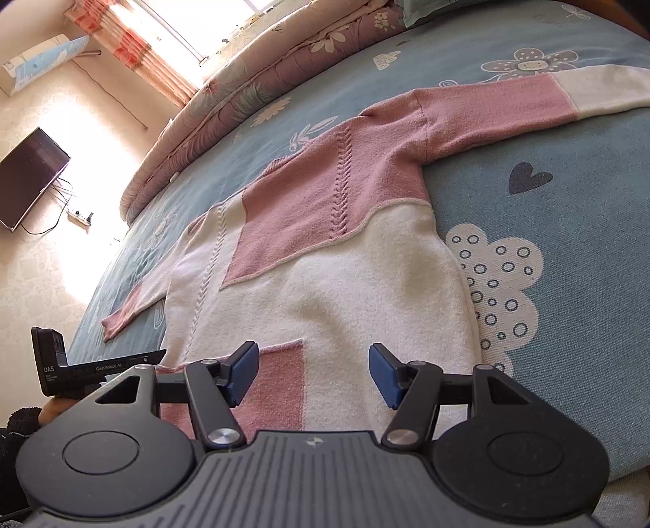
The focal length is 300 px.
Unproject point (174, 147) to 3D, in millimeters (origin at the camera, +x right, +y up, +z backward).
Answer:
(-607, 571, -1123)

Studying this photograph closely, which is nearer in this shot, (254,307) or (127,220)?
(254,307)

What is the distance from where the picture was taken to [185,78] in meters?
2.06

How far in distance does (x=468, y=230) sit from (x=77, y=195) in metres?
2.39

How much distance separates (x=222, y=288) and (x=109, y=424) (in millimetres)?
332

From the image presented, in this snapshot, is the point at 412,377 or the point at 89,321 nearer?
the point at 412,377

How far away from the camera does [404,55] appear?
49.9cm

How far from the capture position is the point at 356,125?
379 millimetres

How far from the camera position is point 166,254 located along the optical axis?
0.61 m

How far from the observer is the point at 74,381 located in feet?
0.89

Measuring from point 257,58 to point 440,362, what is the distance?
1042 millimetres

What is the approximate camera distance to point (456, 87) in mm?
303

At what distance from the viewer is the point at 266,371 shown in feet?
0.85

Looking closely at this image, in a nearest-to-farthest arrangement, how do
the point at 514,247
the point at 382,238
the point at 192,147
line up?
the point at 514,247, the point at 382,238, the point at 192,147

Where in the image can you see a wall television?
[28, 175]

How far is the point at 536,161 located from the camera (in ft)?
0.64

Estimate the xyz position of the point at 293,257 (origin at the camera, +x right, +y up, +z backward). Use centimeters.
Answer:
(-2.3, 2.3, -31.9)

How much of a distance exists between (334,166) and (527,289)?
286 millimetres
